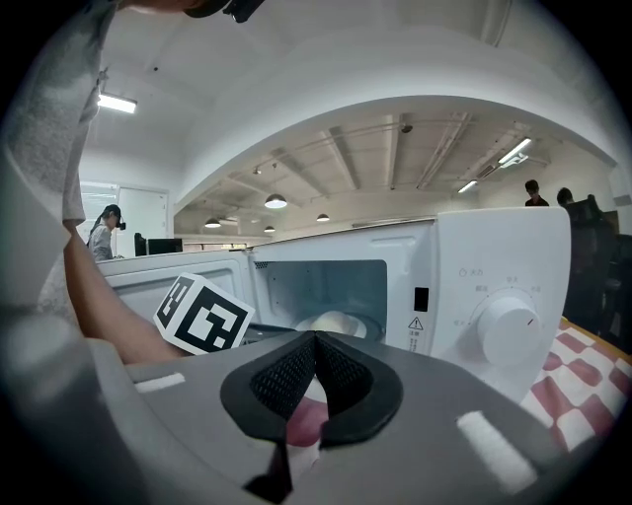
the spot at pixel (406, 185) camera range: 459.6 centimetres.
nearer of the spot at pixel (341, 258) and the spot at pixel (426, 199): The spot at pixel (341, 258).
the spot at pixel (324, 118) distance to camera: 108.1 centimetres.
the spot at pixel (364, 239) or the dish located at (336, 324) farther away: The dish located at (336, 324).
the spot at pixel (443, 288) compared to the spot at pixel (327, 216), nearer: The spot at pixel (443, 288).
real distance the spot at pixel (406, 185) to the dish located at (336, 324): 593.7 centimetres.
